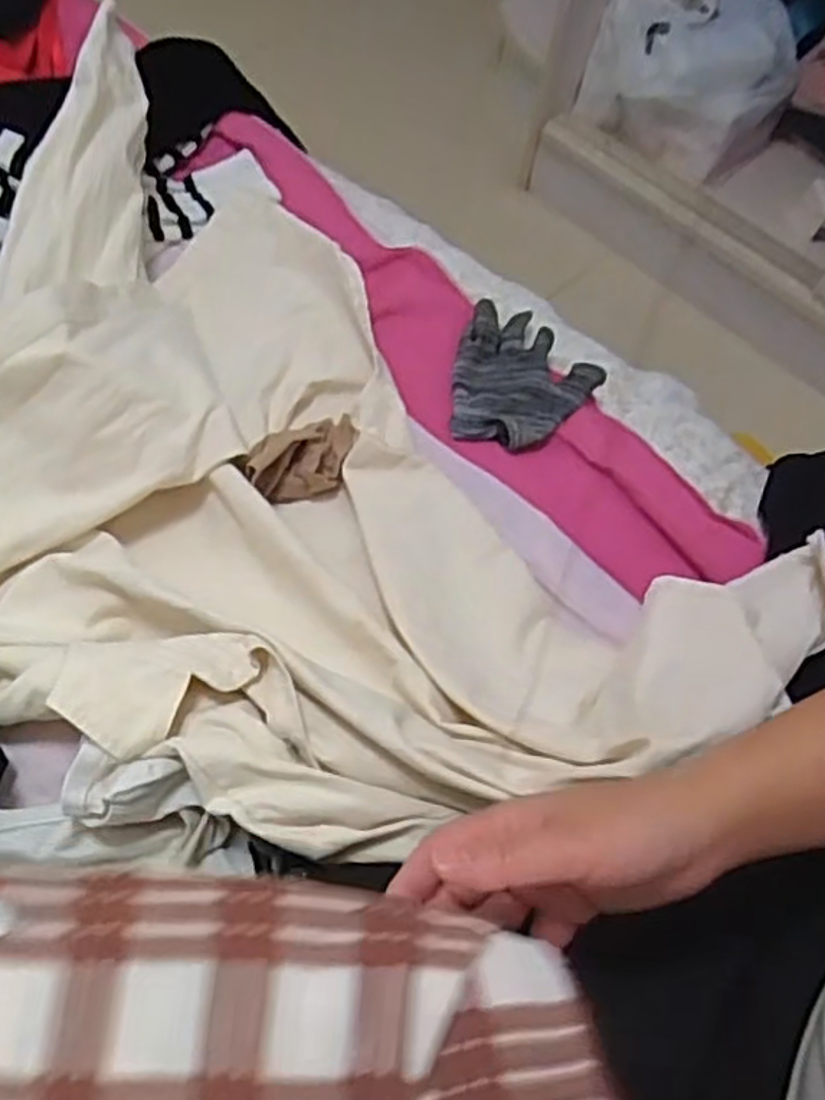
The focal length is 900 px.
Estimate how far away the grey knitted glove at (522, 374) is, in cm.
76.6
